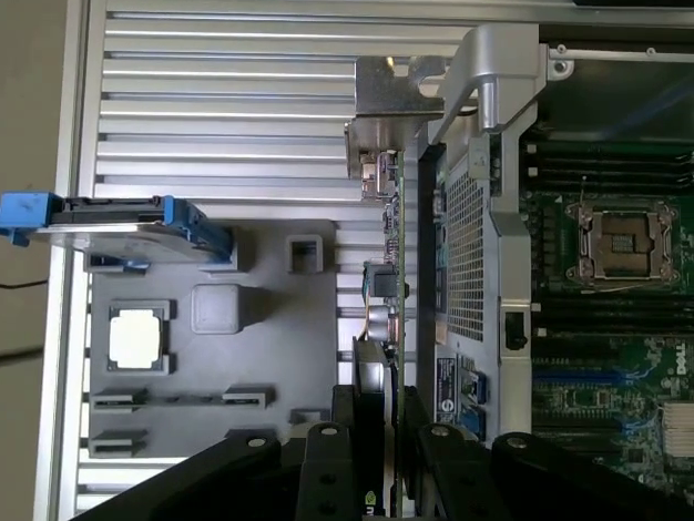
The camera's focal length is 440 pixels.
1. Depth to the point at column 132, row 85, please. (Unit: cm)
41.1 cm
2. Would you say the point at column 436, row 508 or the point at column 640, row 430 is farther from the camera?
the point at column 640, row 430
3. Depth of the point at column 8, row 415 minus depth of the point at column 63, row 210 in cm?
92.0 cm
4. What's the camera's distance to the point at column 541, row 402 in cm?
37.1 cm
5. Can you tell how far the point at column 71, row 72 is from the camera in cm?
40.8 cm
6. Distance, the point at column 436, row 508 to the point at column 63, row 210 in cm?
24.8 cm
